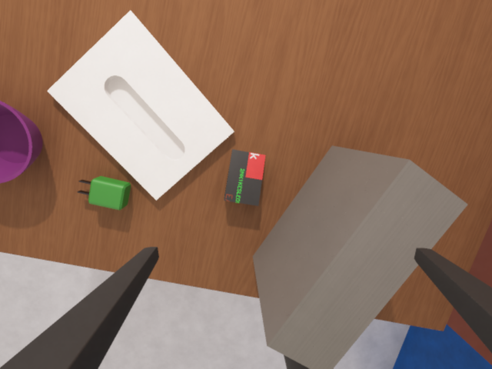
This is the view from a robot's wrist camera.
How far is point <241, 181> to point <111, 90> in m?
0.175
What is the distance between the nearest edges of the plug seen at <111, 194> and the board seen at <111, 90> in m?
0.010
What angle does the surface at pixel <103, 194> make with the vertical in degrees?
90
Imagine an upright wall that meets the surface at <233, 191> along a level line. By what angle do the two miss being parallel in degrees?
67
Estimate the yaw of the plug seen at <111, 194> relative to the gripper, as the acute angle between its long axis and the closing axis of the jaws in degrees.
15
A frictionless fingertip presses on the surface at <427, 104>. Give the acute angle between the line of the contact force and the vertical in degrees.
0
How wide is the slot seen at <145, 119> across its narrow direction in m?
0.026
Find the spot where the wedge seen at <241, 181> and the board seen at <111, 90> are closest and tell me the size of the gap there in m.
0.014
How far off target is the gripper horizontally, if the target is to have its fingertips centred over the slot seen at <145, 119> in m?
0.130
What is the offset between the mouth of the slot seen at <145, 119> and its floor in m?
0.010
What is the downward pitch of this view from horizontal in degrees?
78
